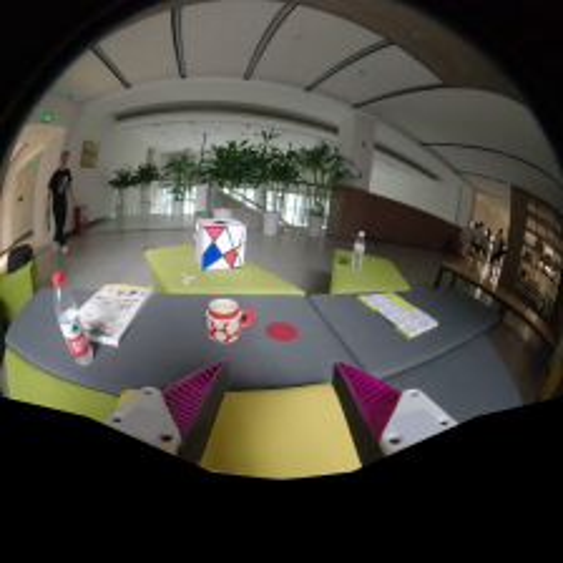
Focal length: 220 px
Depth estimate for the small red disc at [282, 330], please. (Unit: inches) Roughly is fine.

Maybe 25in.

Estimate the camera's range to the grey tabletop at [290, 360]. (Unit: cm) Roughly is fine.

52cm.

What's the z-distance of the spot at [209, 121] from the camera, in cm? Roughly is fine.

Somewhere near 500cm.

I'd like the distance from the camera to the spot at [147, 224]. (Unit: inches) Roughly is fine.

I'd say 160in.

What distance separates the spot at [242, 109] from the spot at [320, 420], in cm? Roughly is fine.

I'd say 625cm.

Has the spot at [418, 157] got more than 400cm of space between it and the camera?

yes

